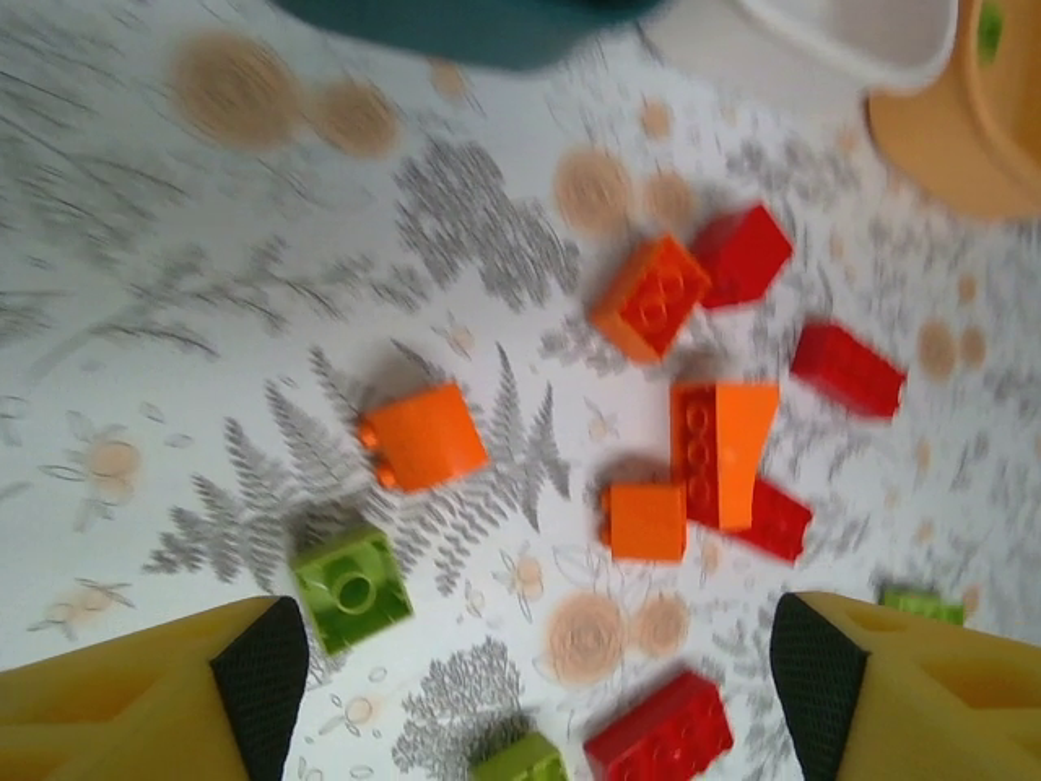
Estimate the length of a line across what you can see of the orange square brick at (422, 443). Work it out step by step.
Physical span ≈ 3.2 cm
Endpoints: (404, 398), (439, 484)
Span in the image = √((439 - 404)² + (484 - 398)²) = 93 px
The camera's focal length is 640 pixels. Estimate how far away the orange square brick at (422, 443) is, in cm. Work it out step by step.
Distance = focal length · physical span / span in the image = 640 · 3.2 / 93 = 22.0 cm
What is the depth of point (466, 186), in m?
0.254
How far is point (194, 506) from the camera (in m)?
0.207
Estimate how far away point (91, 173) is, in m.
0.197
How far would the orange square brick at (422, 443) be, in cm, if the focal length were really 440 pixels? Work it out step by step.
Distance = focal length · physical span / span in the image = 440 · 3.2 / 93 = 15.1 cm
